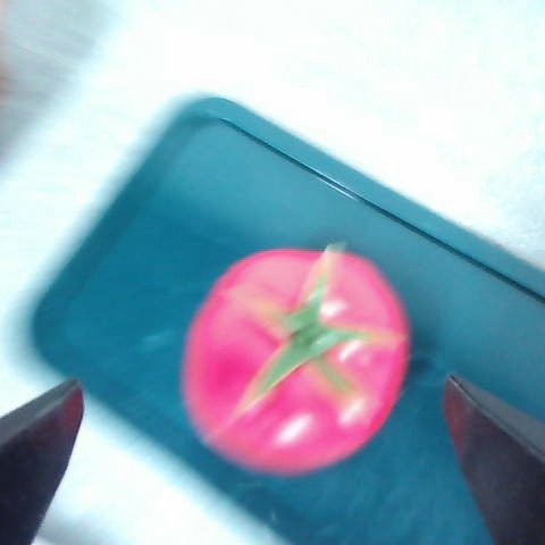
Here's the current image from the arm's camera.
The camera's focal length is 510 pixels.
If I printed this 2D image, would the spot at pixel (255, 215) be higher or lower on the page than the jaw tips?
higher
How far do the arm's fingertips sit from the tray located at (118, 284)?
149 mm
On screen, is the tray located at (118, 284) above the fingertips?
yes
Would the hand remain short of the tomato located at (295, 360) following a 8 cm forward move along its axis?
no
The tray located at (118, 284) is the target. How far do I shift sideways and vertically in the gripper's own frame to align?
left: 72 mm, down: 25 mm
